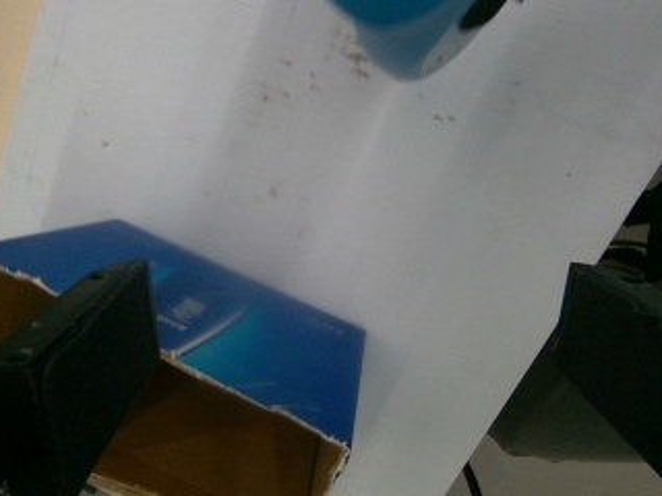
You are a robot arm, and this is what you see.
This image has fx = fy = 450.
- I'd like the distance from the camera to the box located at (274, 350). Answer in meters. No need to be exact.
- Roughly 0.29 meters from the viewpoint.
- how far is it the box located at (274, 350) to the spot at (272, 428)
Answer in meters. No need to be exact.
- Roughly 0.11 meters.
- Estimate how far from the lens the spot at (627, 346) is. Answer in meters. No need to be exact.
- Depth: 0.08 meters.
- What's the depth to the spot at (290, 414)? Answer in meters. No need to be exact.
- Approximately 0.24 meters.
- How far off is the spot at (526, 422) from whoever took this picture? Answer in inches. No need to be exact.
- The depth is 19 inches.
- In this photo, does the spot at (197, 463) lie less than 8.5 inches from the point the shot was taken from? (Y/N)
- N
